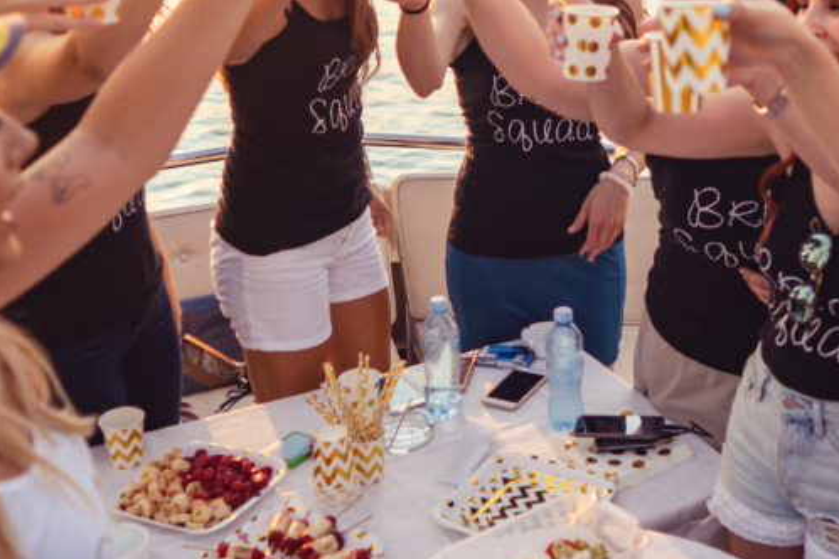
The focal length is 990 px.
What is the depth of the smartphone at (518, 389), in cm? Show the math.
Edges: (482, 402), (545, 375)
Actual span across the line of sight ~ 16.8 cm
Span in the image = sqrt((545 - 482)**2 + (402 - 375)**2) = 69 px
Depth = focal length * actual span / span in the image = 990 * 16.8 / 69 = 241.0 cm
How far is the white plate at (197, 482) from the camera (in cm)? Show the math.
Edges: (109, 509), (285, 466)
Actual span across the line of sight ~ 36.7 cm
Span in the image = sqrt((285 - 109)**2 + (509 - 466)**2) = 181 px
Depth = focal length * actual span / span in the image = 990 * 36.7 / 181 = 200.7 cm
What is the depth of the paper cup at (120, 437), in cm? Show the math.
Edges: (121, 406), (120, 469)
Actual span across the line of sight ~ 13.3 cm
Span in the image = sqrt((121 - 120)**2 + (469 - 406)**2) = 63 px
Depth = focal length * actual span / span in the image = 990 * 13.3 / 63 = 209.0 cm
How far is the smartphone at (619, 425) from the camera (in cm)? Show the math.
Edges: (575, 424), (664, 427)
Actual span across the line of sight ~ 19.8 cm
Span in the image = sqrt((664 - 575)**2 + (427 - 424)**2) = 89 px
Depth = focal length * actual span / span in the image = 990 * 19.8 / 89 = 220.2 cm
